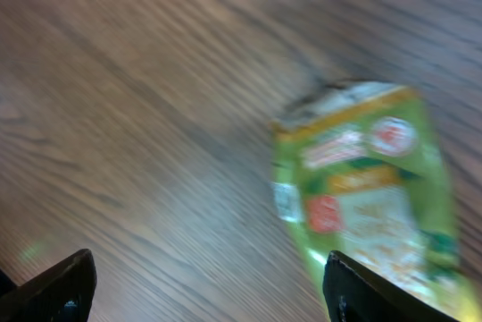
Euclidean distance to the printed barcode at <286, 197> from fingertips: 50 mm
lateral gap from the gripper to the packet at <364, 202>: right by 63 mm
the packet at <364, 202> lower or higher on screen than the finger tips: higher
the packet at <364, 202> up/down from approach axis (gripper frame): up by 8 mm
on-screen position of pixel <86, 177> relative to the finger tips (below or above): above
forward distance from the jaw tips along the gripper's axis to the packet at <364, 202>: 26 mm
